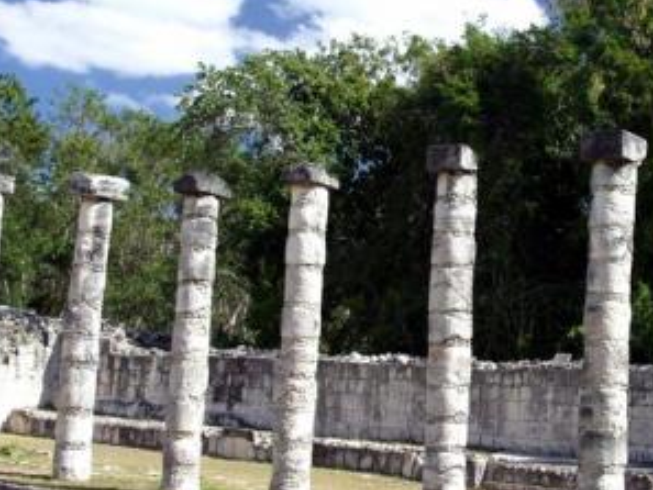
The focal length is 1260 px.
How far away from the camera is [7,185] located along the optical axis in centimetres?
2198

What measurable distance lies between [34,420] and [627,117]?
47.8ft

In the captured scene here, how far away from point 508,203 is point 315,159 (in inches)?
275

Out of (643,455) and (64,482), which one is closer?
(64,482)

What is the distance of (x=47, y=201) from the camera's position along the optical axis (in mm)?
41700

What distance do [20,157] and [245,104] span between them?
830cm

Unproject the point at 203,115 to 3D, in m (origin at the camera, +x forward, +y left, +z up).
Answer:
(38.12, 3.64, 3.88)

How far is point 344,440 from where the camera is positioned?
23.7 meters

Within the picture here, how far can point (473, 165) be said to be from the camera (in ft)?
49.0

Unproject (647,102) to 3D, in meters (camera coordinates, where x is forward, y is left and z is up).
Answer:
(27.85, -7.24, 3.22)

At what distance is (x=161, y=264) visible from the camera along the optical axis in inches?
1601

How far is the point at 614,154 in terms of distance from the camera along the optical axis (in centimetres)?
1324

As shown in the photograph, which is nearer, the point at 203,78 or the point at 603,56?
the point at 603,56

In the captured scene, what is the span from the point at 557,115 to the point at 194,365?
14.9m

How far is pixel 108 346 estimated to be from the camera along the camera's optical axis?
30.3 metres

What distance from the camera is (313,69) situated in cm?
3785

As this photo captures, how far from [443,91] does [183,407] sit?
53.9 ft

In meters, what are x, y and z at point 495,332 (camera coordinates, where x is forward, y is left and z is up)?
(29.70, -3.99, -2.08)

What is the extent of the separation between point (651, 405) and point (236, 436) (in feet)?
25.3

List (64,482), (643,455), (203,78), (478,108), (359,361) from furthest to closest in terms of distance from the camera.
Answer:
1. (203,78)
2. (478,108)
3. (359,361)
4. (643,455)
5. (64,482)

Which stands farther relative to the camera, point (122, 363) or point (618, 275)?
point (122, 363)

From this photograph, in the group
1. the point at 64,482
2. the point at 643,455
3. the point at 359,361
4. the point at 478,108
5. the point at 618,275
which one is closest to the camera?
the point at 618,275

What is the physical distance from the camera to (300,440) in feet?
51.2
